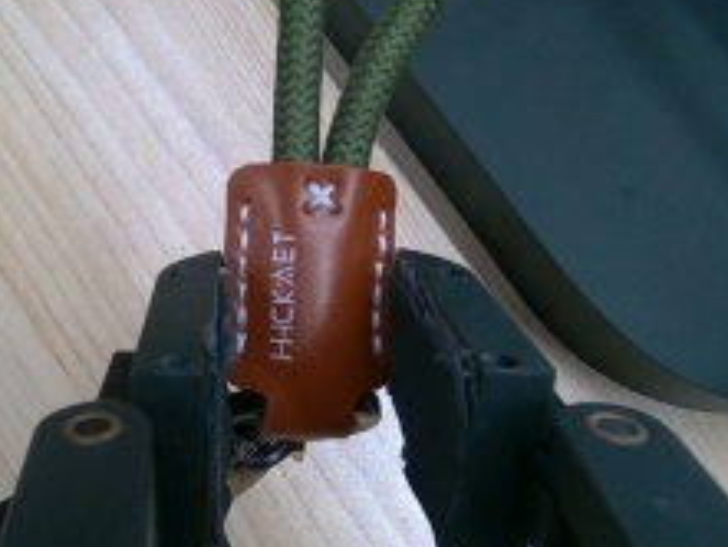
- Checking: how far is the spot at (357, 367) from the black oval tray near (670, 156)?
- 18.9cm
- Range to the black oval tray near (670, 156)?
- 25.2cm
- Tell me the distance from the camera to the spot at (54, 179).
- 20.6cm
